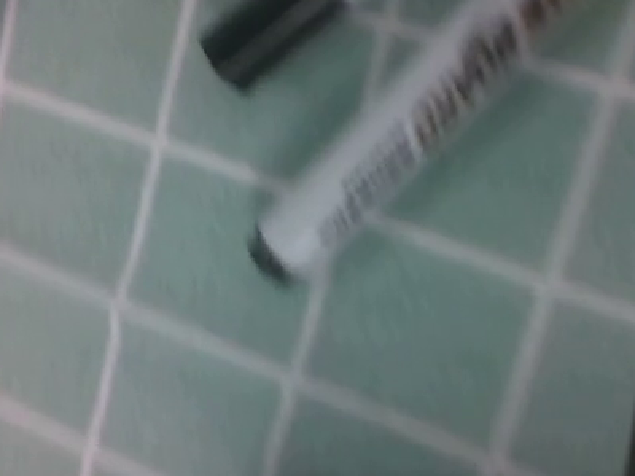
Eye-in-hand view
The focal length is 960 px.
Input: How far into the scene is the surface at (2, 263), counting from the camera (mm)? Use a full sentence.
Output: The camera is separated from the surface at (2, 263) by 244 mm.
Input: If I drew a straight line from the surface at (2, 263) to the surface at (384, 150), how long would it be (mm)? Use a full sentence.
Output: The surface at (384, 150) lies at a distance from the surface at (2, 263) of about 110 mm.
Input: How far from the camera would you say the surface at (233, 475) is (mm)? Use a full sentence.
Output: Along the camera's viewing axis, the surface at (233, 475) is 226 mm out.
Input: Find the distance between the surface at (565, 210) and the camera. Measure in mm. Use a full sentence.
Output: The photo places the surface at (565, 210) at a depth of 191 mm.
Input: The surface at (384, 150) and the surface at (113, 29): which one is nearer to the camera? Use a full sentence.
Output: Between the surface at (384, 150) and the surface at (113, 29), the one that comes first in depth is the surface at (384, 150).
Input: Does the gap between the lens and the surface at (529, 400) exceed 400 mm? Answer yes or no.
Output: No
